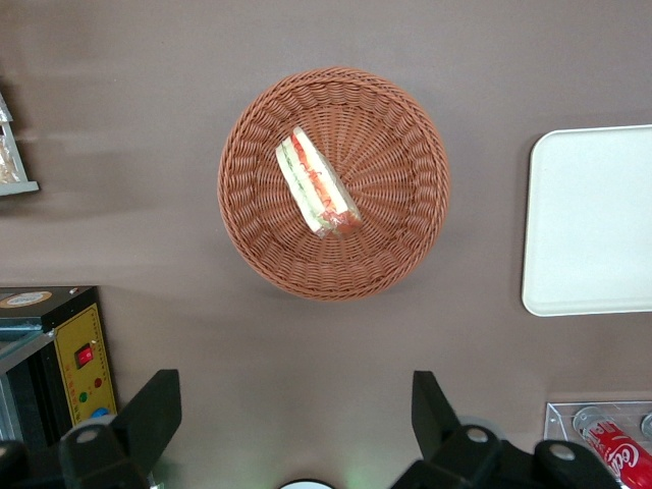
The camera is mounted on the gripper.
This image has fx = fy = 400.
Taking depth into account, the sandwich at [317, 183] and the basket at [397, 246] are 15.9 centimetres apart.
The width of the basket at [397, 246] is 29.3 centimetres.
